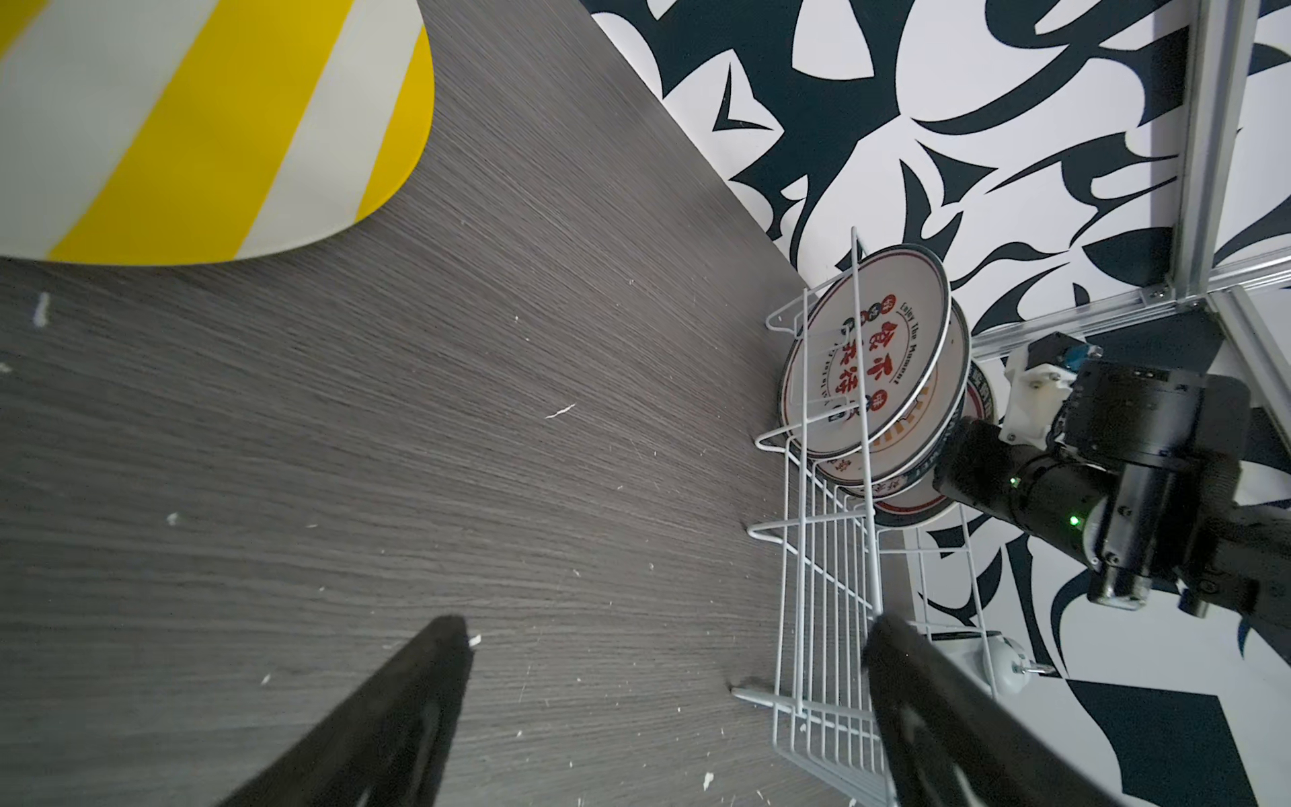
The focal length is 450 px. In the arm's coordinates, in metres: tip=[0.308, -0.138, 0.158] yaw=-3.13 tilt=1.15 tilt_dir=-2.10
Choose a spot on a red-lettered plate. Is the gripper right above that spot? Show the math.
Red-lettered plate: at (903, 276)
Going straight down, the gripper lands at: (389, 628)
Error right in the image: about 0.315 m
Error up in the image: about 0.263 m
Image right, in the arm's axes = (cos(yaw), sin(yaw)) = (cos(-3.13), sin(-3.13)) = (-1.000, -0.012)
Image up, in the arm's axes = (-sin(yaw), cos(yaw)) = (0.012, -1.000)
Move = error right * image right + error up * image up = 0.315 * (-1.000, -0.012) + 0.263 * (0.012, -1.000) = (-0.312, -0.267) m
Target = tip + move = (0.308, -0.138) + (-0.312, -0.267) = (-0.004, -0.405) m
Distance to move = sqrt((-0.312)^2 + (-0.267)^2) = 0.411 m
Lined up (within 0.02 m)? 0.411 >= 0.02, so no
